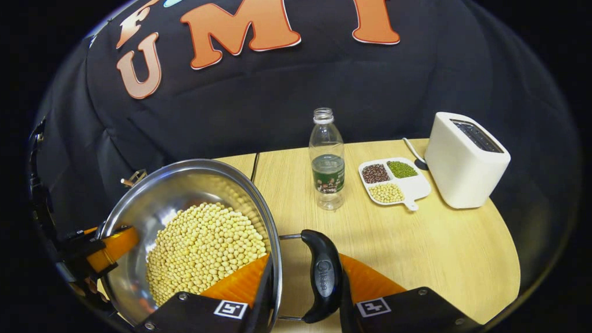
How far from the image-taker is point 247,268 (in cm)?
9.9

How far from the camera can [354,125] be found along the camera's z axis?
61.2 cm

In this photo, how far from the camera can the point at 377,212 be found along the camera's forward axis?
0.346 m

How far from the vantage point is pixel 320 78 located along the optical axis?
20.39 inches

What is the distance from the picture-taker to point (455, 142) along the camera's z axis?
0.872ft

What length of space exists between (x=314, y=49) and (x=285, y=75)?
127mm

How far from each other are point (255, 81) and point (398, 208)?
549mm

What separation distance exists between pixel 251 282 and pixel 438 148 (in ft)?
1.521

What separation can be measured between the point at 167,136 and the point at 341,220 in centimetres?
70.4

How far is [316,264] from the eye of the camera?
100 millimetres

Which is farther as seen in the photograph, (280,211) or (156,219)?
(280,211)

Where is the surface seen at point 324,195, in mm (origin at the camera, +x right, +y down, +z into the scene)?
(54, 63, 349)

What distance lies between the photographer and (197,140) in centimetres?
63.6

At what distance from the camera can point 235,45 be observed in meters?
0.422

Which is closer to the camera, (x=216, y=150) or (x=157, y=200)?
(x=157, y=200)

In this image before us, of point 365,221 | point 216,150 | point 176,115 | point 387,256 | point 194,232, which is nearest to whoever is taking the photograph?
point 194,232

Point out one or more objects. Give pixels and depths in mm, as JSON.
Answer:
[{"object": "bottle", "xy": [327, 161], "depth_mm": 299}]

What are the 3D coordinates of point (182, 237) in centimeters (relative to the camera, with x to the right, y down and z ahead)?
(-13.7, 9.5, 18.0)
